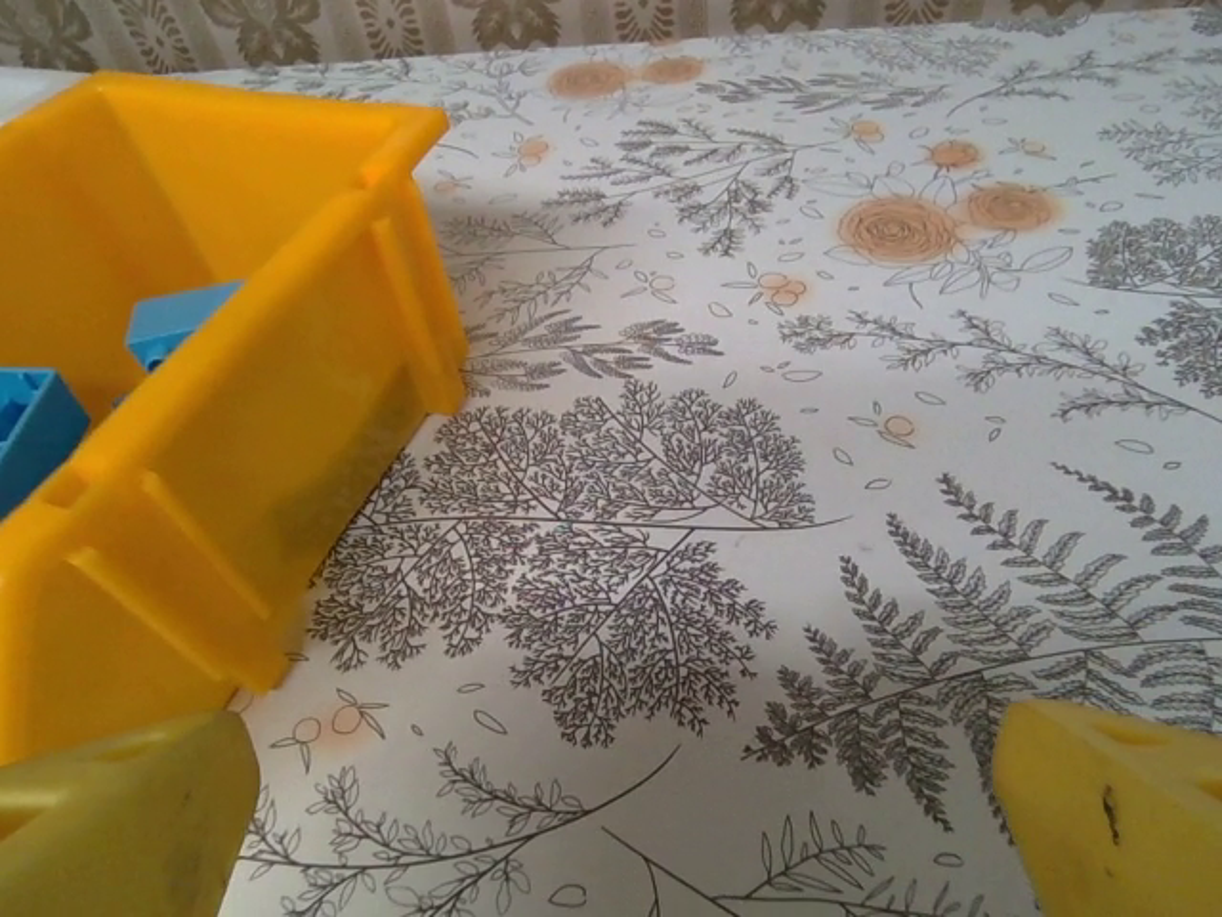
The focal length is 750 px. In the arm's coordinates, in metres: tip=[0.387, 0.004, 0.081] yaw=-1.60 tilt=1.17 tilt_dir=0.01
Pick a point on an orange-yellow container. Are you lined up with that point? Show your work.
Orange-yellow container: pixel (159, 562)
Where the gripper would land, going straight down: (658, 869)
Offset right in the picture ≈ -0.081 m
Offset up in the picture ≈ 0.037 m
Picture right, in the arm's axes = (cos(yaw), sin(yaw)) = (cos(-1.60), sin(-1.60)) = (-0.029, -1.000)
Picture up, in the arm's axes = (-sin(yaw), cos(yaw)) = (1.000, -0.029)
Move = offset right × picture right + offset up × picture up = -0.081 × (-0.029, -1.000) + 0.037 × (1.000, -0.029) = (0.039, 0.080) m
New position = tip + move = (0.387, 0.004) + (0.039, 0.080) = (0.426, 0.084) m
Distance to move = √(0.039² + 0.080²) = 0.089 m
Lined up (within 0.02 m)? 0.089 ≥ 0.02, so no
